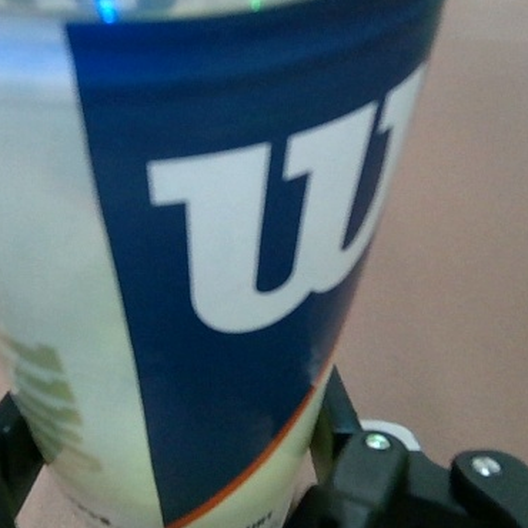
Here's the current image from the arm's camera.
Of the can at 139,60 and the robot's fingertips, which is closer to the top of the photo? the can at 139,60
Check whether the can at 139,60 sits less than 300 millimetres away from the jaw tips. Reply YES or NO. YES
